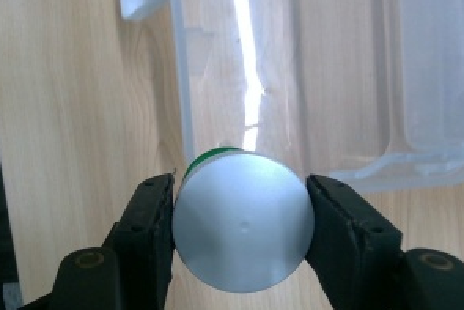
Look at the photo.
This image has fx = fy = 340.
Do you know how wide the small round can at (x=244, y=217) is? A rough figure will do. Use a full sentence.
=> The small round can at (x=244, y=217) has a width of 38 mm.
